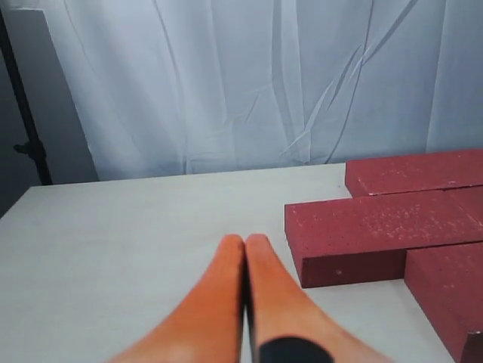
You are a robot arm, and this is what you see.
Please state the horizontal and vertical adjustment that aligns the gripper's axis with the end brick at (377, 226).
0.179 m right, 0.176 m down
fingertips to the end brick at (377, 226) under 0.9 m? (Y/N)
Y
